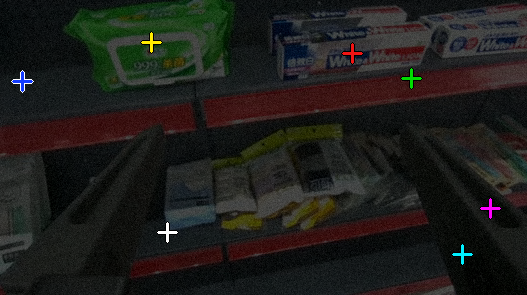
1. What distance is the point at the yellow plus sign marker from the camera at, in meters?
roughly 0.381 m
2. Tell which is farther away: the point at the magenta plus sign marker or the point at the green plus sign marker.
the point at the green plus sign marker
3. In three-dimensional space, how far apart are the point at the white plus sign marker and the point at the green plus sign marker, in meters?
roughly 0.599 m
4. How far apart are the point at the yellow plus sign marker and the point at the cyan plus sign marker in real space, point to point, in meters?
roughly 0.388 m
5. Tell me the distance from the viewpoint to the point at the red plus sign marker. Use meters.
roughly 0.430 m
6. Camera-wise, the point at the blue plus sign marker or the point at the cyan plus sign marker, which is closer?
the point at the cyan plus sign marker
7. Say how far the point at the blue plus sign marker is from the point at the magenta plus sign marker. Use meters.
roughly 0.583 m
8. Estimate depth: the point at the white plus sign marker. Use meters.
roughly 0.724 m
